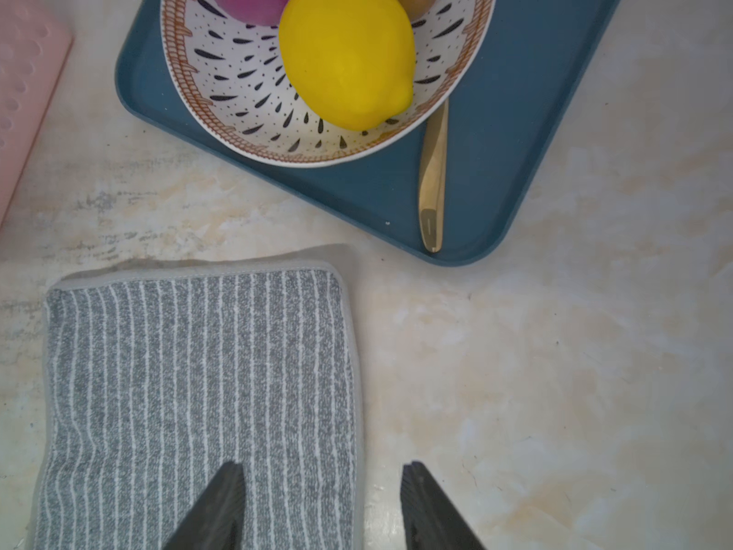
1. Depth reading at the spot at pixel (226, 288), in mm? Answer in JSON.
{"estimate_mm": 218}
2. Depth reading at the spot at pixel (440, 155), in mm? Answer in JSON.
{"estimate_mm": 210}
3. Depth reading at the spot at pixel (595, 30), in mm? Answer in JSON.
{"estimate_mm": 214}
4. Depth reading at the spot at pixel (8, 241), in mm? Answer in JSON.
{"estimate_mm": 230}
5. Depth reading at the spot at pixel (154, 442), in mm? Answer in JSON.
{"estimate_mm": 210}
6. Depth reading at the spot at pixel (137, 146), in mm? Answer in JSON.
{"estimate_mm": 231}
